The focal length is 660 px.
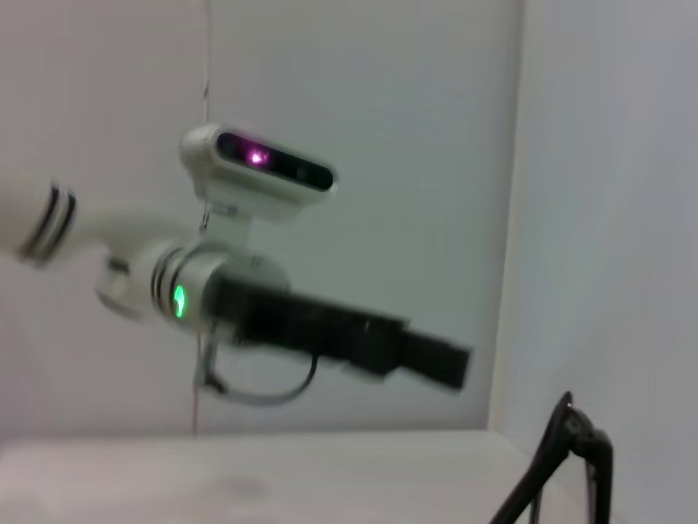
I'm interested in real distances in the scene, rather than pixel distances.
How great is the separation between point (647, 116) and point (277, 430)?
0.482m

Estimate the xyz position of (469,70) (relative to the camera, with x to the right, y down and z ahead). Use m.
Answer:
(0.124, -0.212, 0.727)

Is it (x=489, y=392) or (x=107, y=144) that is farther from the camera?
(x=489, y=392)

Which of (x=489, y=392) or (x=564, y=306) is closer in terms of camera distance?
(x=564, y=306)

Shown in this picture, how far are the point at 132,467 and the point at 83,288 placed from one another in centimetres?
18.0

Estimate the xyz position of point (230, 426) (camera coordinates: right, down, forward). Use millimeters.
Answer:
(-135, 175, 713)

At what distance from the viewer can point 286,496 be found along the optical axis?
0.581 meters

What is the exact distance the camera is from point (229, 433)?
0.716 m

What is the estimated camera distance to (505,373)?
76.3 cm

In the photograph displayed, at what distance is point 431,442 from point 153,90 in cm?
46.6

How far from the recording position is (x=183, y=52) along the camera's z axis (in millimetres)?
643

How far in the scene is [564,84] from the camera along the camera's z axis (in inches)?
26.29

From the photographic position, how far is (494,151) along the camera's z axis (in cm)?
74.8

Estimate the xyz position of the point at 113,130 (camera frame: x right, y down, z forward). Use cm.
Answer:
(-23.3, -12.8, 63.9)

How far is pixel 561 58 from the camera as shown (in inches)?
26.49

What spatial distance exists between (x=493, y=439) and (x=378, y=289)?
0.215 metres

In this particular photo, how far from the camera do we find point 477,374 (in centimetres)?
77.6

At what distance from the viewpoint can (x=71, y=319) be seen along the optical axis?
0.657 m

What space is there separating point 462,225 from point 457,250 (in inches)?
1.15

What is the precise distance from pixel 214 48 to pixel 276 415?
0.387m
